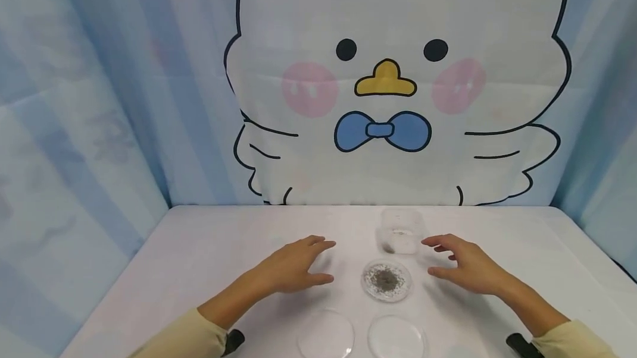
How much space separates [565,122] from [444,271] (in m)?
0.433

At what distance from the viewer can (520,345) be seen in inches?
16.47

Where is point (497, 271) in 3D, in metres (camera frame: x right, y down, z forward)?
(0.273, 0.156, 0.435)

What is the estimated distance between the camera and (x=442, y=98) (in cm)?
55.9

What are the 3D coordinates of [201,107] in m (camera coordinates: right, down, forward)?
(-0.225, -0.154, 0.562)

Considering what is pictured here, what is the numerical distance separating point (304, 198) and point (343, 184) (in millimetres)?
110

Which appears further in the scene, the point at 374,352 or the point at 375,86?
the point at 375,86

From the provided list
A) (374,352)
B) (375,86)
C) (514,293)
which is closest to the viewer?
(514,293)

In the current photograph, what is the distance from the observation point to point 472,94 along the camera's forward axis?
0.569m

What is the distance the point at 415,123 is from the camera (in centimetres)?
60.2

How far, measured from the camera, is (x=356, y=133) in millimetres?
638

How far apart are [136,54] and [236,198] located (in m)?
0.385

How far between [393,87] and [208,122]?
1.238 ft

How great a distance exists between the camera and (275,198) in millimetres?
746

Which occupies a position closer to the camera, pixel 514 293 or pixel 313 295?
pixel 514 293

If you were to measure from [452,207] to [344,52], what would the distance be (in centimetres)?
49.8

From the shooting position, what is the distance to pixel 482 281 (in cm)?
42.7

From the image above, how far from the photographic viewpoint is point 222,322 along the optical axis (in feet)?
1.256

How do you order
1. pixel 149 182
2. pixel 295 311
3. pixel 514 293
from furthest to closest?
1. pixel 149 182
2. pixel 295 311
3. pixel 514 293

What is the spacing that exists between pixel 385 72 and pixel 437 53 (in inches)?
3.90

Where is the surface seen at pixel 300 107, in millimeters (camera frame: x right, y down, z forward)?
(-36, -163, 588)

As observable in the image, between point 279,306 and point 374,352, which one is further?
point 279,306

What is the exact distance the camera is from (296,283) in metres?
0.440
